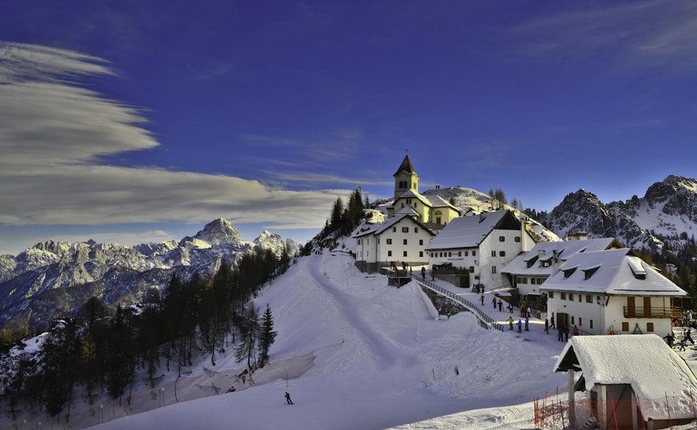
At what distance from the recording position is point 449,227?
255 ft

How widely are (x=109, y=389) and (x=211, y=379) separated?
25.5 metres

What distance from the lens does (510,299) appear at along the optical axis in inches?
2291

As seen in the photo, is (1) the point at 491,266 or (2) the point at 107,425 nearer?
(2) the point at 107,425

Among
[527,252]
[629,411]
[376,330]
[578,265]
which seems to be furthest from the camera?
[527,252]

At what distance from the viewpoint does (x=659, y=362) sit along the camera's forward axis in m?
20.2

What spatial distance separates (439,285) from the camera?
6189 cm

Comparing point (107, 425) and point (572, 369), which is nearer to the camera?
point (572, 369)

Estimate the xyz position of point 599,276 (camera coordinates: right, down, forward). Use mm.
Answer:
(21954, 5375, 40586)

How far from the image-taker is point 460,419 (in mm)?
25696

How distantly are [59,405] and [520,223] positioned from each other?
75769 mm

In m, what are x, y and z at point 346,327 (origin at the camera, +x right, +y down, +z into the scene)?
(-0.22, 14.02, 58.09)

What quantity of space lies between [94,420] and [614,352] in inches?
2883

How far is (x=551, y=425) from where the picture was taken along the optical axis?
22.0 m

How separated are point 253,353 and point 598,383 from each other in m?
51.1

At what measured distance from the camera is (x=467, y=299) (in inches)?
2150

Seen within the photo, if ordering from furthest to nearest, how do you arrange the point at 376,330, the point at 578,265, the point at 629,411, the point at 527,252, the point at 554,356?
the point at 527,252, the point at 376,330, the point at 578,265, the point at 554,356, the point at 629,411

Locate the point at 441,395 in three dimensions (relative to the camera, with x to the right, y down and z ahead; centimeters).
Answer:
(693, 1343, 3472)

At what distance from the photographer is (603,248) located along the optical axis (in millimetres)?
54862

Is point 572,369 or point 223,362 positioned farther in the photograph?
point 223,362

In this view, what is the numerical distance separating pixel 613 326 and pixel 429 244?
41.6 m

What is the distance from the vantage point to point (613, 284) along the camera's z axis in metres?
37.9

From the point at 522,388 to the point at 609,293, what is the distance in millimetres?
11972
